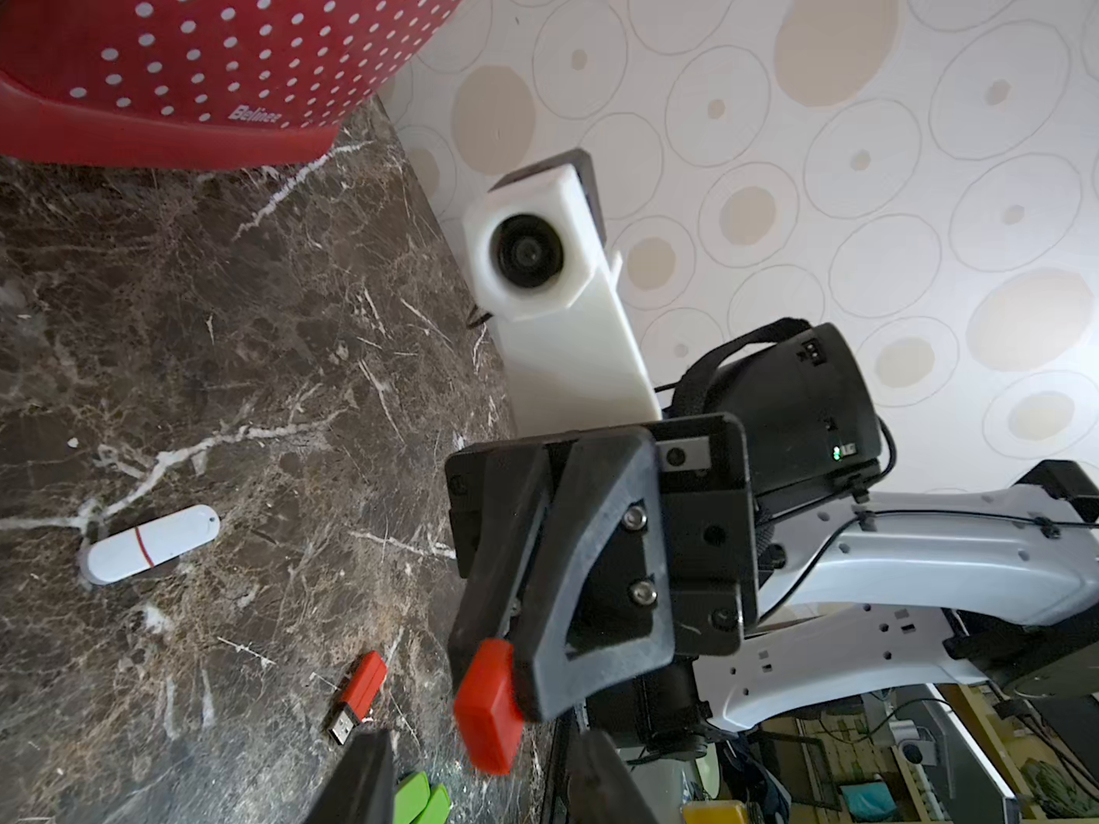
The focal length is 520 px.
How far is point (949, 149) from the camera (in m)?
0.525
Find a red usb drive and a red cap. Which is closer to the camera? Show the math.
Red usb drive: pixel (353, 705), depth ~ 29.3 cm
Red cap: pixel (487, 714), depth ~ 9.5 cm
Comparison: 9.5 < 29.3
Answer: red cap
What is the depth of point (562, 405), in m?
0.180
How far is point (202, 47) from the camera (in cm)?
22.4
